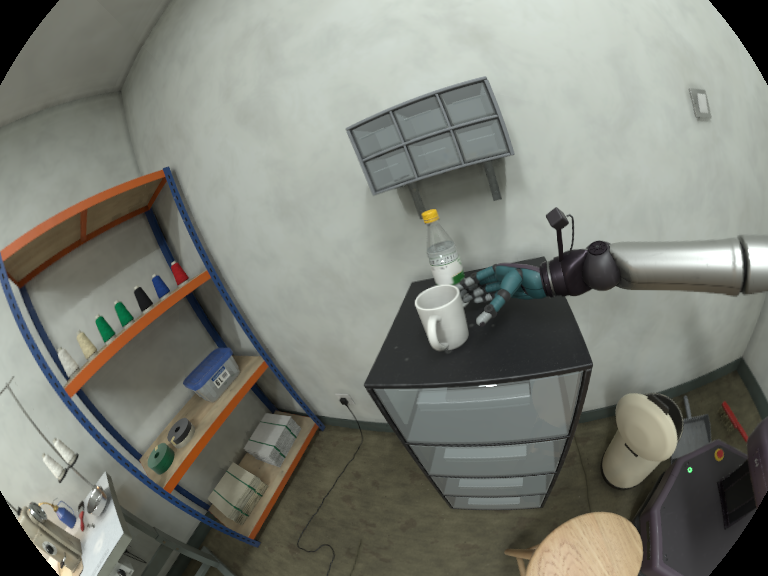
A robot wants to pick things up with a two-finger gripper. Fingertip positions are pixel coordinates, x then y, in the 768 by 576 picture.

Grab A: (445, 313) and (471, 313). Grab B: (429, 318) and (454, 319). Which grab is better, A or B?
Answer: A

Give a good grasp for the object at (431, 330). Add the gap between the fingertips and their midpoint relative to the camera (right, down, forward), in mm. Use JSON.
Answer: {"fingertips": [[424, 333], [469, 308]], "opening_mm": 90, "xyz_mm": [106, 54, 421]}

